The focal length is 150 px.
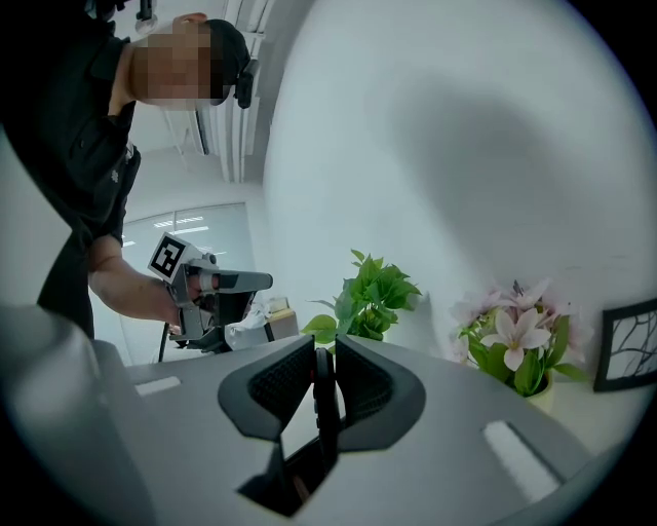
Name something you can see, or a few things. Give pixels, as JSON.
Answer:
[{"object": "remote control", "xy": [323, 407]}]

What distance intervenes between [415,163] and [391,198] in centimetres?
9.5

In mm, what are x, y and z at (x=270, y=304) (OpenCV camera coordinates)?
(-673, 515, 1692)

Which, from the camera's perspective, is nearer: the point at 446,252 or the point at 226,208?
the point at 446,252

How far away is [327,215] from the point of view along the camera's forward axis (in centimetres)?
60.7

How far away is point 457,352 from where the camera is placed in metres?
0.143

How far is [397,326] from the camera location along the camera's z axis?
15.14 inches

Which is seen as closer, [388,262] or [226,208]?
[388,262]

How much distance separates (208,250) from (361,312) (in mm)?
2315

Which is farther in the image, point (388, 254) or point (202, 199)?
point (202, 199)

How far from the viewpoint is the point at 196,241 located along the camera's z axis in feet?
5.767

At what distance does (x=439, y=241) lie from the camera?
258 mm

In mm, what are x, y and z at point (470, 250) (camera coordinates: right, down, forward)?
(242, -17, 209)

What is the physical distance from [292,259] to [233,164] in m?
1.743

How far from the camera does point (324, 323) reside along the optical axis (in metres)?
0.313

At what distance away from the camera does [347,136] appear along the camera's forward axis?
40.8cm

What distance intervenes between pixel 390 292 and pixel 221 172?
9.496 ft

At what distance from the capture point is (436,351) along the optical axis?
282mm
